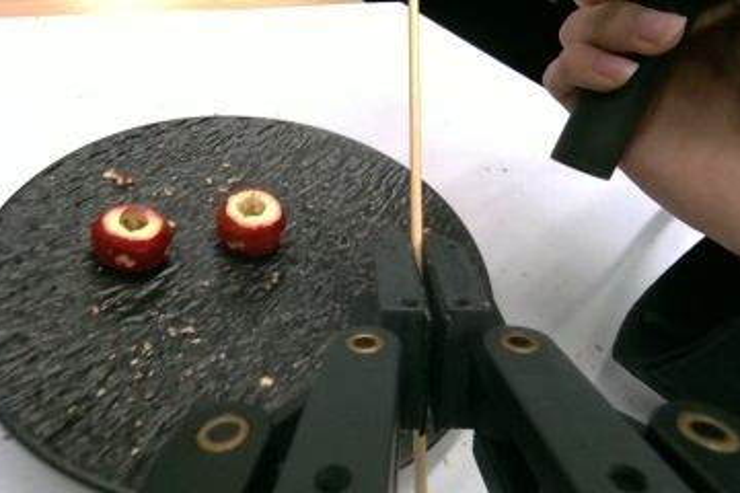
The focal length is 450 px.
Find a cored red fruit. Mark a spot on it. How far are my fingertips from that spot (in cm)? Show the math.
Where the fingertips would meet: pixel (408, 276), depth ≈ 11.4 cm
Cored red fruit: pixel (132, 231), depth ≈ 17.7 cm
Forward = object depth - fingertip depth = 17.7 - 11.4 = 6.3 cm
Right of the fingertips ≈ -10.4 cm
Down from the fingertips ≈ -1.4 cm
Total distance = √(forward² + right² + down²) = √(6.3² + (-10.4)² + (-1.4)²) = 12.2 cm
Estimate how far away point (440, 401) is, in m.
0.080
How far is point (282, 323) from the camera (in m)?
0.186
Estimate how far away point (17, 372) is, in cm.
13.7
